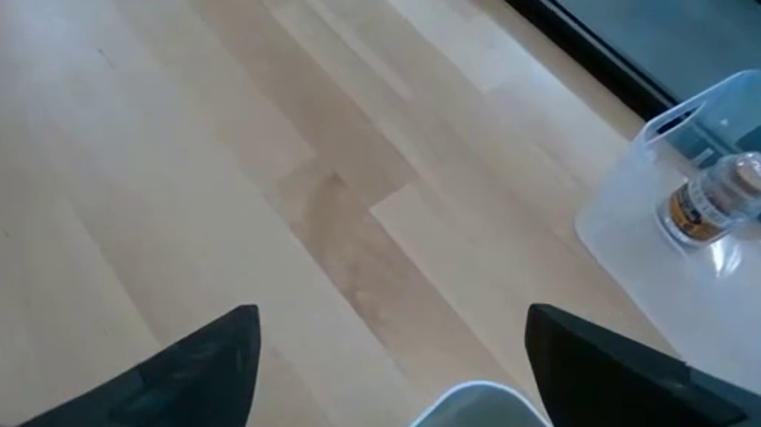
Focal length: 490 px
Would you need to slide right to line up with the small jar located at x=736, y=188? yes
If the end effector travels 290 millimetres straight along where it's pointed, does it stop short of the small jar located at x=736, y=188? no
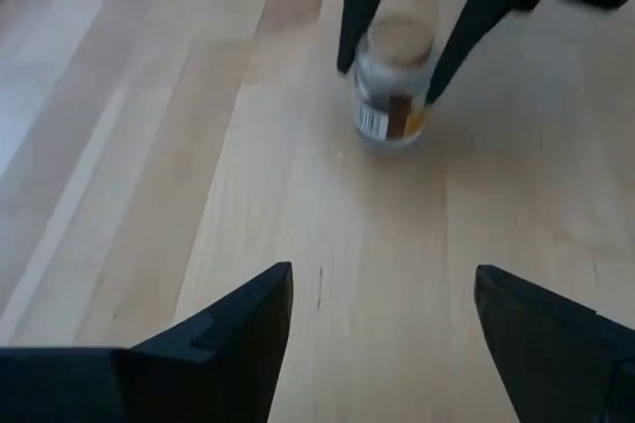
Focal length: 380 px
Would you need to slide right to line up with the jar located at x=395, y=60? yes
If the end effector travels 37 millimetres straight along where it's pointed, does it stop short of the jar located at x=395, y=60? yes
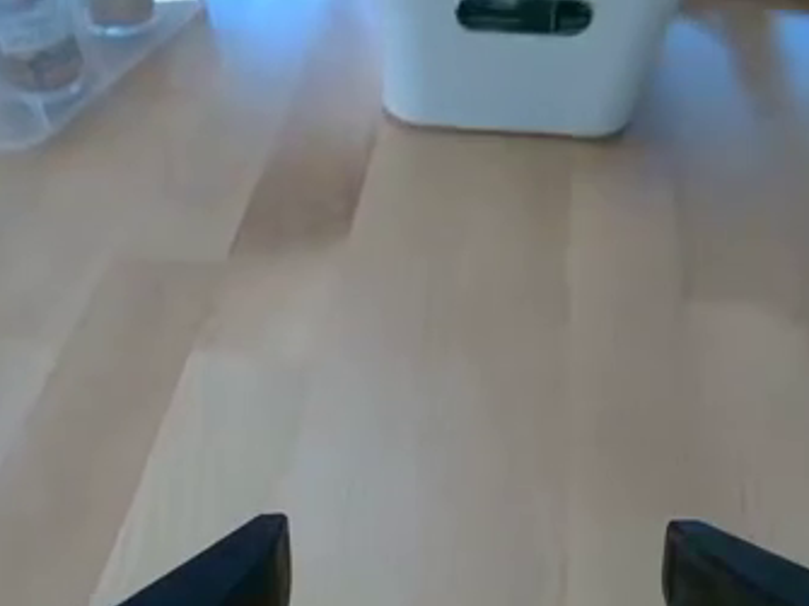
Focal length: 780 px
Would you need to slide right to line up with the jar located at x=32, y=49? no
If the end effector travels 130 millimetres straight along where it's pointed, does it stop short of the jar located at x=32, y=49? yes
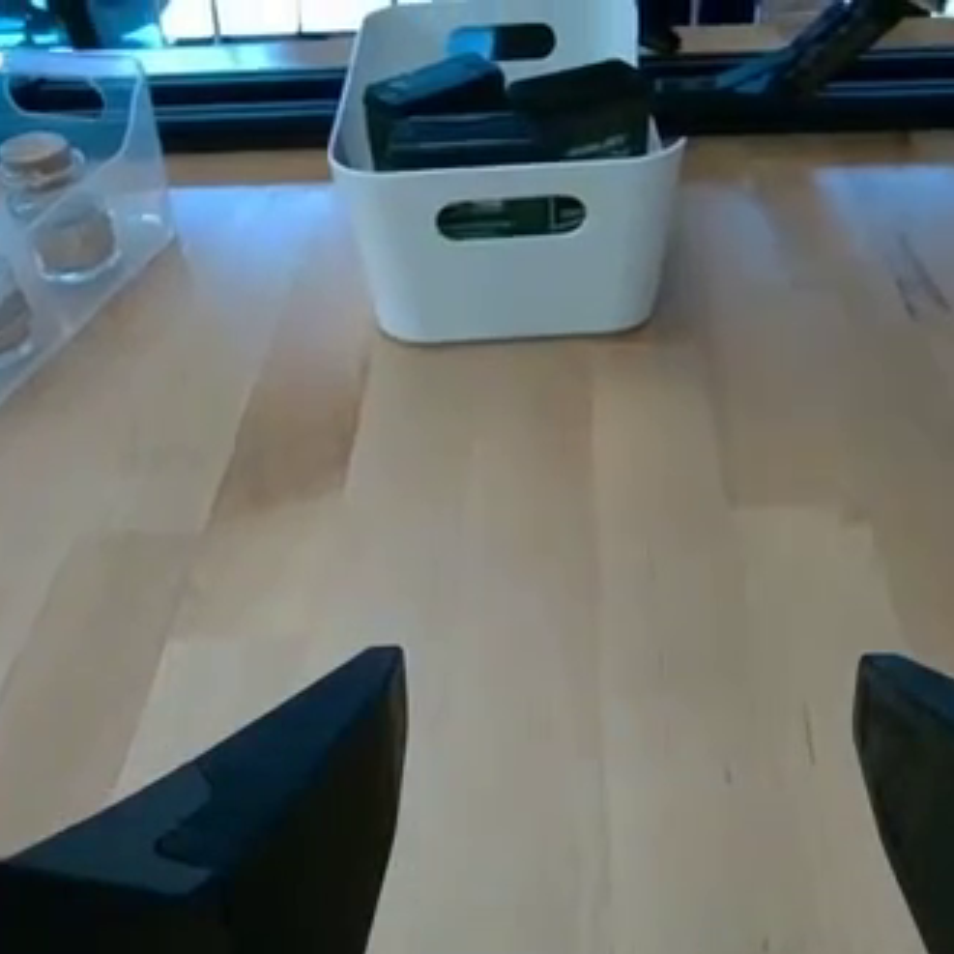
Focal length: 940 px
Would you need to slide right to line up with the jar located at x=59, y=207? no
